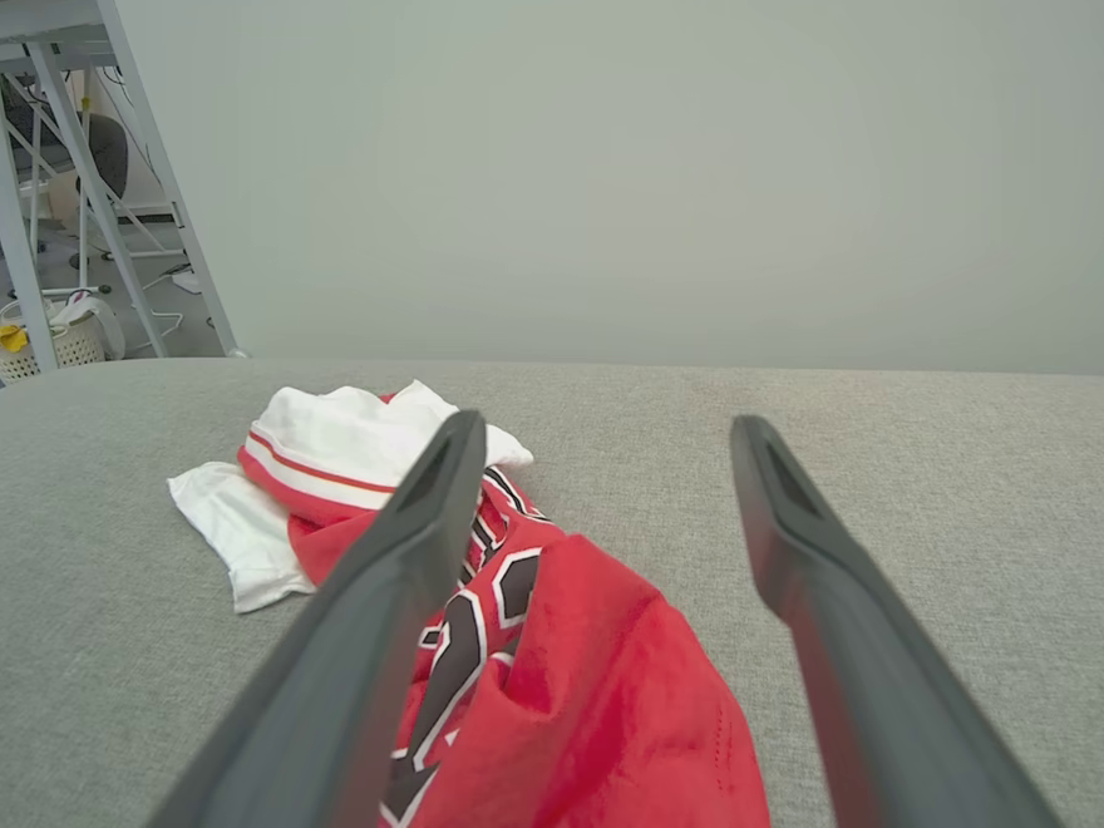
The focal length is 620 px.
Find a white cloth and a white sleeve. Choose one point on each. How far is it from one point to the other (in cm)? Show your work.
White cloth: pixel (339, 440), depth ≈ 30.1 cm
White sleeve: pixel (232, 512), depth ≈ 31.3 cm
Offset across the image ≈ 7.0 cm
Depth offset = 31.3 - 30.1 = 1.2 cm
Distance = √(offset across the image² + depth offset²) = √(7.0² + 1.2²) = 7.1 cm
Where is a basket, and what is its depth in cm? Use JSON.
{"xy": [77, 340], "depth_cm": 127.8}
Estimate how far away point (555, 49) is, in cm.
55.5
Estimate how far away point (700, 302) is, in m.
0.63
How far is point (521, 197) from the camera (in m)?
0.63
